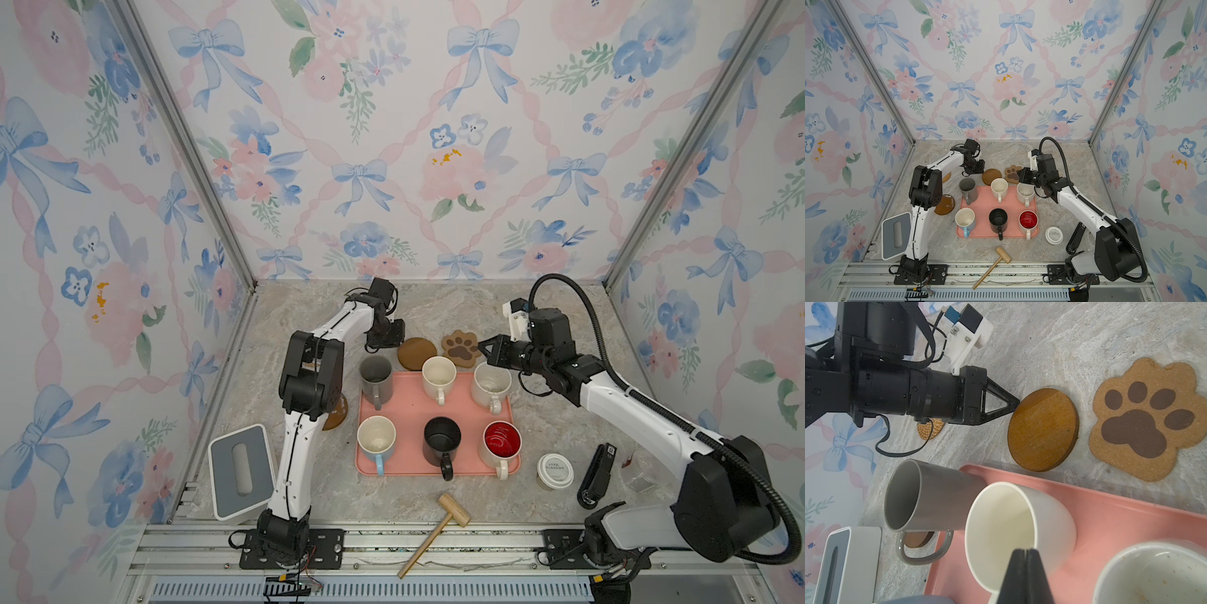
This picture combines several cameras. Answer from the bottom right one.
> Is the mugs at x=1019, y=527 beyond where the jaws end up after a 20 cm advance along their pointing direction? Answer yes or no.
no
